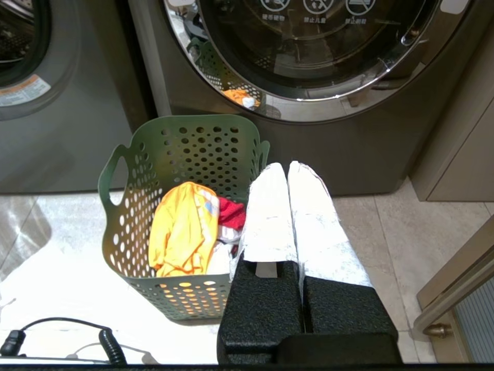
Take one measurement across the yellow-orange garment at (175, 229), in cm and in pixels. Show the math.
True span ≈ 14.3 cm
Endpoints: (151, 227), (217, 233)
Span in pixels = √((217 − 151)² + (233 − 227)²) = 66 px
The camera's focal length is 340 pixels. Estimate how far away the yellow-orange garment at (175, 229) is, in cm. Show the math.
Distance = focal length × true span ÷ span in pixels = 340 × 14.3 ÷ 66 = 73.7 cm
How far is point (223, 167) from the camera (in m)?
0.82
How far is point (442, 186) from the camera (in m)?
0.88
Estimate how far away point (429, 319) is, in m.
0.61
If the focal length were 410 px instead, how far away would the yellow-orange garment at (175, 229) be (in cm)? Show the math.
Distance = focal length × true span ÷ span in pixels = 410 × 14.3 ÷ 66 = 88.8 cm
